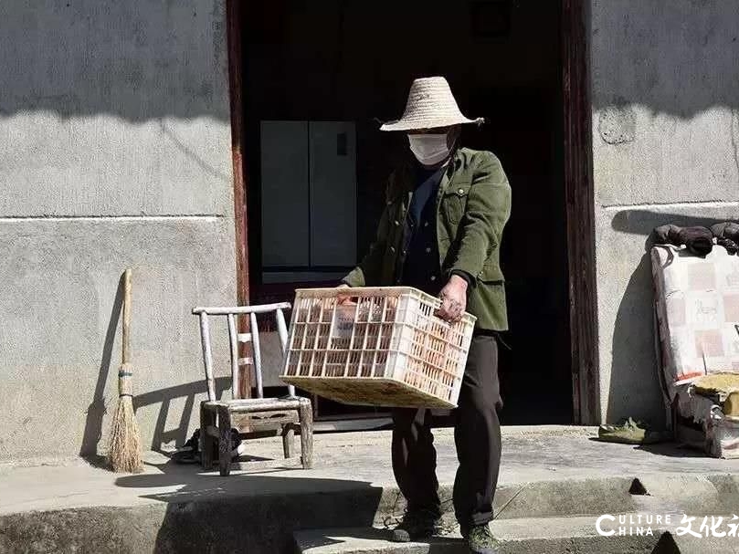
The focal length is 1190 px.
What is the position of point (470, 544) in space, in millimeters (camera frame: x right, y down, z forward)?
(437, 1153, 5101)

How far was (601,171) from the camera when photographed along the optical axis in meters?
7.68

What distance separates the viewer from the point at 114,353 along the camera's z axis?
7221 mm

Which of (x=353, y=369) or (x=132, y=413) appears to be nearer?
(x=353, y=369)

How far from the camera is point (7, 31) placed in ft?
23.4

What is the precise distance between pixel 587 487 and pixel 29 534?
2.76 metres

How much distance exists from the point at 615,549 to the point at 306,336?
6.03 ft

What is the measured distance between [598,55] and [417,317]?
362 cm

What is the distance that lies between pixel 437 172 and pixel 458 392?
1.10 m

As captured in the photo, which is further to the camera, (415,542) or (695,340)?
(695,340)

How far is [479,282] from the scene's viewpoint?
5.18 metres

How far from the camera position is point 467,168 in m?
5.29

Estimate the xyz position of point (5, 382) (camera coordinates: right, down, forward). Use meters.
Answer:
(-2.18, 0.63, 7.11)

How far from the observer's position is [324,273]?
9.43 meters

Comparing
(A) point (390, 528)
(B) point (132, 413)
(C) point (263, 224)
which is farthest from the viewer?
(C) point (263, 224)

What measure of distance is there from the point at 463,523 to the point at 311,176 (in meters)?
4.86

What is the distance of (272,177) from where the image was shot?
9.56 metres

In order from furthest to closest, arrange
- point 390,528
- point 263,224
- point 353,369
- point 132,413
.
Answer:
point 263,224 → point 132,413 → point 390,528 → point 353,369

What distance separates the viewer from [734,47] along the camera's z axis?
776cm

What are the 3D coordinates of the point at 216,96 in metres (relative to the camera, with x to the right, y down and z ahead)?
(-0.94, -1.11, 7.31)

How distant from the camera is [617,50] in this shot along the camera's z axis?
25.2 ft

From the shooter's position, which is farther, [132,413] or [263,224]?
[263,224]

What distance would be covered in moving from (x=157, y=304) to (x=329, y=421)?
1569 mm
